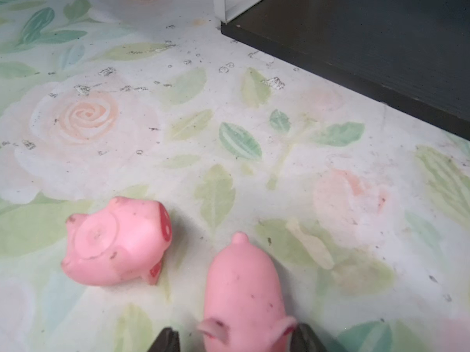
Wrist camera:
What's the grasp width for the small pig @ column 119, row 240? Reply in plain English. The small pig @ column 119, row 240 has a width of 3.9 centimeters.
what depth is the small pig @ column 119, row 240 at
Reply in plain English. The estimated depth of the small pig @ column 119, row 240 from the camera is 9.9 centimeters.
